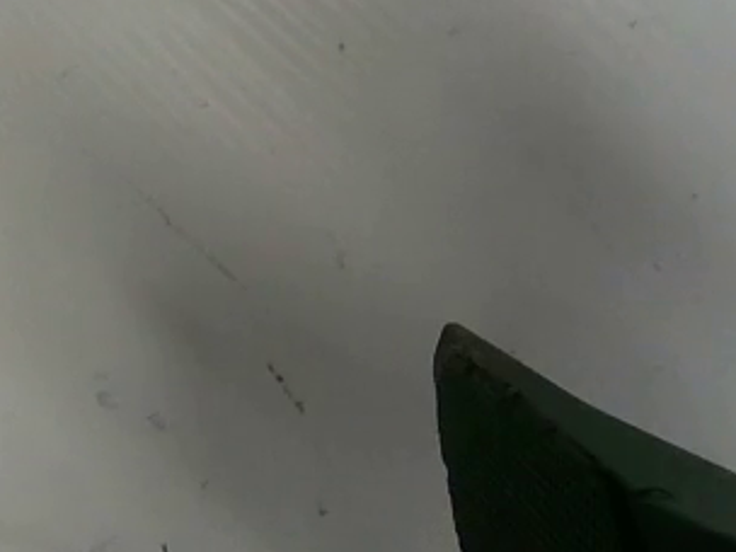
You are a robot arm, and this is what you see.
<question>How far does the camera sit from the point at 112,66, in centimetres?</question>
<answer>Roughly 22.0 cm.</answer>
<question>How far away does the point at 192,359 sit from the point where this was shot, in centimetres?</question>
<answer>Somewhere near 24.8 cm.</answer>
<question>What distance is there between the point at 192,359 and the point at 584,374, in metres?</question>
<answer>Approximately 0.097 m.</answer>
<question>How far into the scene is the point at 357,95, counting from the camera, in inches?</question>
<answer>I'd estimate 8.4 in.</answer>
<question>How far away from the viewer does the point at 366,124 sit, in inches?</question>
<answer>About 8.5 in from the camera.</answer>
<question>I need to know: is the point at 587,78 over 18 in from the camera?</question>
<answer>no</answer>
